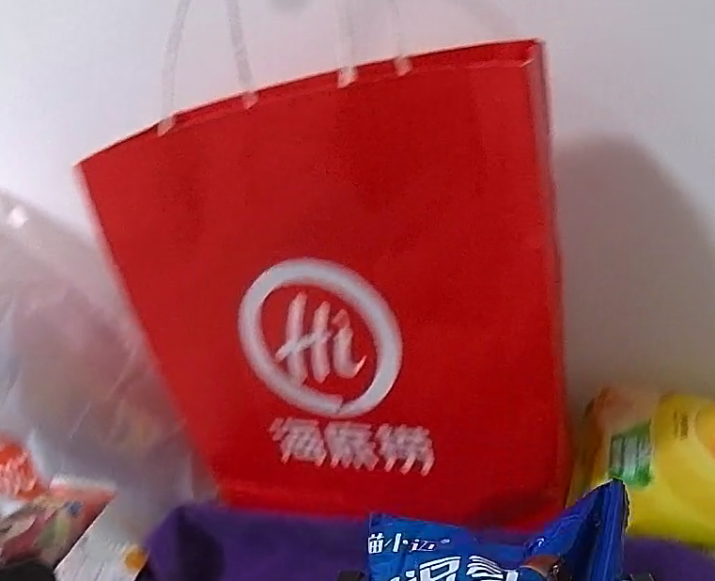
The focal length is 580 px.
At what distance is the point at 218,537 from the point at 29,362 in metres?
0.17

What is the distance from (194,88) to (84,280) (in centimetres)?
19.0

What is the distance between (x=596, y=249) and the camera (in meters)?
0.34

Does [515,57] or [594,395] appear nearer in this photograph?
[515,57]

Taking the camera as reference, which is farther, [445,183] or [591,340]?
[591,340]

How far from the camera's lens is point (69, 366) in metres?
0.35

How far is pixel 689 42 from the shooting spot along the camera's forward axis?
273 millimetres

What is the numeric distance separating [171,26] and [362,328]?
0.26 metres

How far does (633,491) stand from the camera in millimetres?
275

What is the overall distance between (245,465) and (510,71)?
27.0 centimetres

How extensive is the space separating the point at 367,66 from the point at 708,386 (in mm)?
308

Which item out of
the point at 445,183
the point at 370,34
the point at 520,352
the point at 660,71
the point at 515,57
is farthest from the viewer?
the point at 370,34

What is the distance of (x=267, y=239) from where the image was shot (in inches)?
10.07

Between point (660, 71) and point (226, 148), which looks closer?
point (226, 148)

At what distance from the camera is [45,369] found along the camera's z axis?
333mm

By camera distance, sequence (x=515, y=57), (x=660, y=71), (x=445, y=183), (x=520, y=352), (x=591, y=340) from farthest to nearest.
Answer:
(x=591, y=340)
(x=660, y=71)
(x=515, y=57)
(x=520, y=352)
(x=445, y=183)

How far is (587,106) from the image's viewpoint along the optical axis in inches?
12.18

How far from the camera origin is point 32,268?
0.35 metres

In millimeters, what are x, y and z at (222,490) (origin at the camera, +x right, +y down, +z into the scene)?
(-94, 126, 363)

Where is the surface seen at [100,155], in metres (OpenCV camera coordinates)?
(-0.128, -0.072, 0.262)

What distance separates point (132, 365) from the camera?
38.2cm

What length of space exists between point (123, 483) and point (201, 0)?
32.2cm

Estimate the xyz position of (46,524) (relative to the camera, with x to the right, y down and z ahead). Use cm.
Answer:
(-10.8, 6.7, 16.2)
